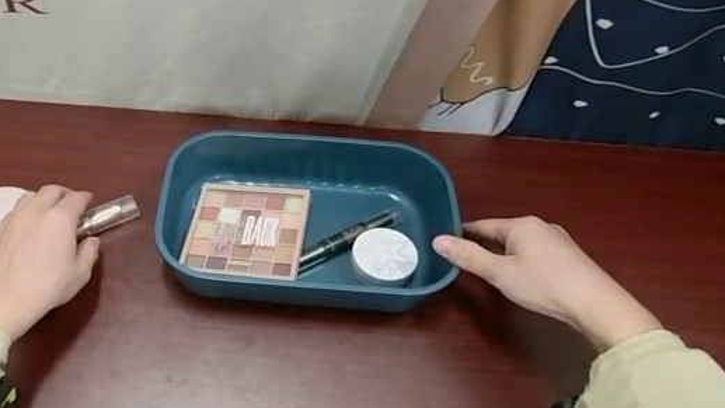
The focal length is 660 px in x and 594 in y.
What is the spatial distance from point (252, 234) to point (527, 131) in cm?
31.9

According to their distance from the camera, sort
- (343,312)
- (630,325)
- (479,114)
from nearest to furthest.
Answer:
(630,325), (343,312), (479,114)

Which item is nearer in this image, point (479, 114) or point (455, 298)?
point (455, 298)

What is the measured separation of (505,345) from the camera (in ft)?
1.923

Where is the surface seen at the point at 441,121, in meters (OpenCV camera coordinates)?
(0.079, -0.094, 0.696)

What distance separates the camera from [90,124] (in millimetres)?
647

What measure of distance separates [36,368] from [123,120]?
292mm

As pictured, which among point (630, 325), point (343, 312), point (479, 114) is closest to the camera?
point (630, 325)

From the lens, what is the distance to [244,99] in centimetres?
65.8

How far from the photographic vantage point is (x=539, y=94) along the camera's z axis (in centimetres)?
67.5

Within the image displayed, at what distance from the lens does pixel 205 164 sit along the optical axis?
0.584 metres

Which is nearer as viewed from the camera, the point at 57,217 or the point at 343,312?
the point at 57,217

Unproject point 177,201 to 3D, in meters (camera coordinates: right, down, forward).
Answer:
(-0.162, -0.002, 0.572)

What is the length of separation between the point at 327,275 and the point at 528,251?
0.540ft

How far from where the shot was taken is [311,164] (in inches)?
24.70

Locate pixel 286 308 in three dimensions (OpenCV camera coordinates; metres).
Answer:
(-0.064, 0.097, 0.565)

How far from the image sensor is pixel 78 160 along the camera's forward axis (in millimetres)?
610

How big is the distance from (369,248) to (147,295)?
0.193 metres

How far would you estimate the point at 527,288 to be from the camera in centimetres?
49.5

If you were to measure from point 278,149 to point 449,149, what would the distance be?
19.9 centimetres

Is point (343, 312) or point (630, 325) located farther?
point (343, 312)

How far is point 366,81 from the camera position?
638mm

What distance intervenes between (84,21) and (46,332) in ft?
0.991
